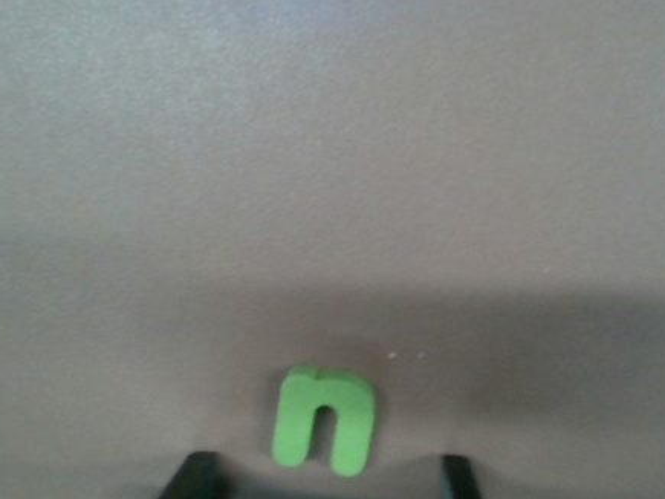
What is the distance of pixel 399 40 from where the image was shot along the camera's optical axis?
5.52 inches

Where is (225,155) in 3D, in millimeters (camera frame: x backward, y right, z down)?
(-146, -26, -23)

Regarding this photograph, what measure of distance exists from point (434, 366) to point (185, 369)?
0.063 metres

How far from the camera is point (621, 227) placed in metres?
0.140

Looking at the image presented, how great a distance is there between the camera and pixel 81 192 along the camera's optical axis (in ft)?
0.491

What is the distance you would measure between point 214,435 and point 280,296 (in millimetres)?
41

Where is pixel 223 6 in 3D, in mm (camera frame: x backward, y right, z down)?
(-143, -25, -57)

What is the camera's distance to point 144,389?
0.154 m

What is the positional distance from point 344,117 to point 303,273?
0.039 metres

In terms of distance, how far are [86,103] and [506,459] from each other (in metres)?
0.137

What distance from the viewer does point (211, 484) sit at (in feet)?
0.503

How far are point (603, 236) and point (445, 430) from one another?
2.47 inches

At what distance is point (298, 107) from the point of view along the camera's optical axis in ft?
0.471

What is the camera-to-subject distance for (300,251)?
0.147 meters

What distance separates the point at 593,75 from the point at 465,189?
40 millimetres

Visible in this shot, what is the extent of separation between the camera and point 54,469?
0.517 ft

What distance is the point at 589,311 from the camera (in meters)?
0.143

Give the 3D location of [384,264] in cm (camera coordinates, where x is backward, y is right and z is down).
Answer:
(-14.6, 1.3, 0.4)
